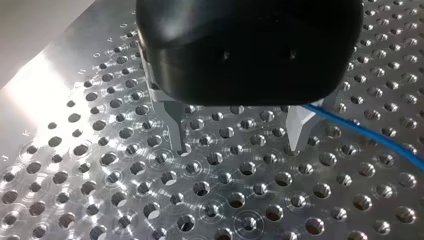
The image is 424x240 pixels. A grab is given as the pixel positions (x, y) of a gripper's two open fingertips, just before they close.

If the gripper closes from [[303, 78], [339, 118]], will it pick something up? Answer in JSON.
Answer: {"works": false, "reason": "misses"}

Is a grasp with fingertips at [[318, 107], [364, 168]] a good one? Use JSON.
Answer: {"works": true}

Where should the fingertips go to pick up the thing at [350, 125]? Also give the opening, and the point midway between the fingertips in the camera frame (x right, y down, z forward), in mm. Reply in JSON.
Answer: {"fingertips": [[335, 112], [359, 154]], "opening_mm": 29, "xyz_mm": [73, 2, 169]}

